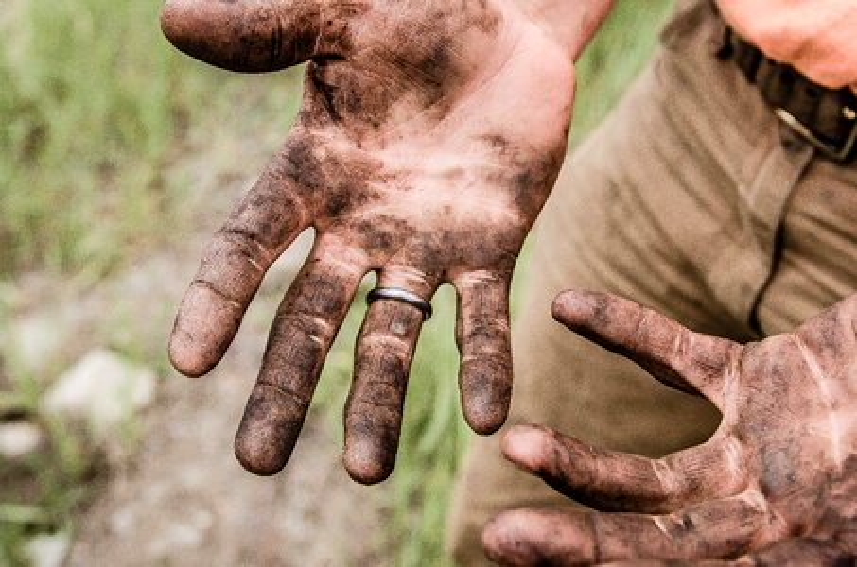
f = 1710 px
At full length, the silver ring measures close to 2.2 centimetres.
